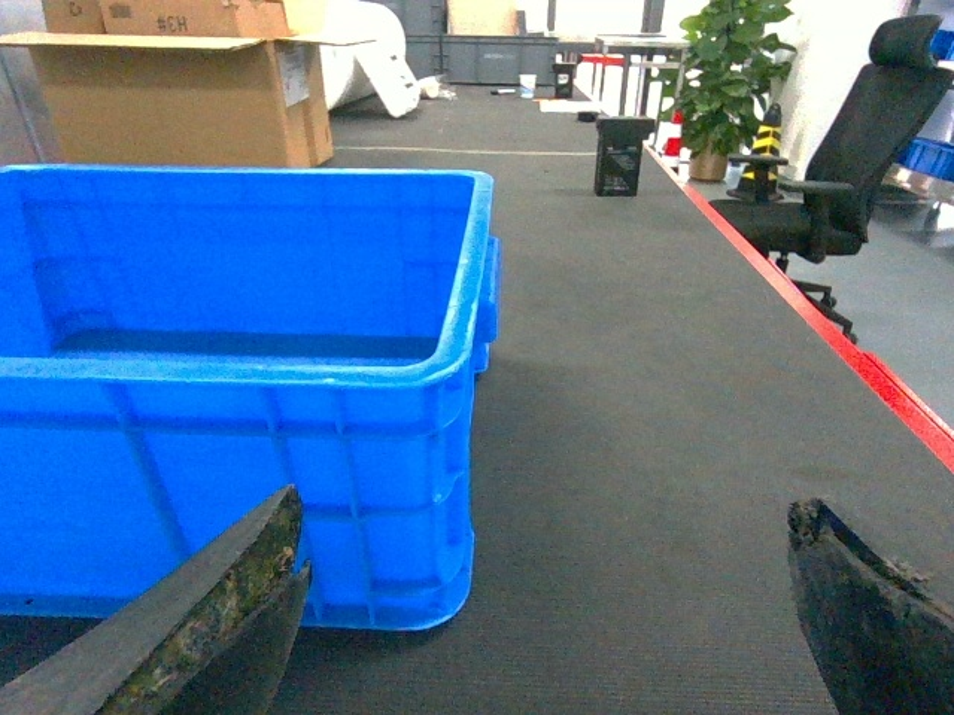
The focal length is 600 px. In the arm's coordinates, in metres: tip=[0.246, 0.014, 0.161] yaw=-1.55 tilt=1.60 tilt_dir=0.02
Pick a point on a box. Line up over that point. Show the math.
Box: pixel (225, 464)
Going straight down, the gripper lands: below the picture
Gap right in the picture ≈ -0.124 m
Gap up in the picture ≈ 0.129 m
Picture right, in the arm's axes = (cos(yaw), sin(yaw)) = (cos(-1.55), sin(-1.55)) = (0.021, -1.000)
Picture up, in the arm's axes = (-sin(yaw), cos(yaw)) = (1.000, 0.021)
Move = gap right × picture right + gap up × picture up = -0.124 × (0.021, -1.000) + 0.129 × (1.000, 0.021) = (0.126, 0.127) m
Target = tip + move = (0.246, 0.014) + (0.126, 0.127) = (0.372, 0.141) m
Distance to move = √(0.126² + 0.127²) = 0.179 m
Already lined up (within 0.02 m)? 0.179 ≥ 0.02, so no
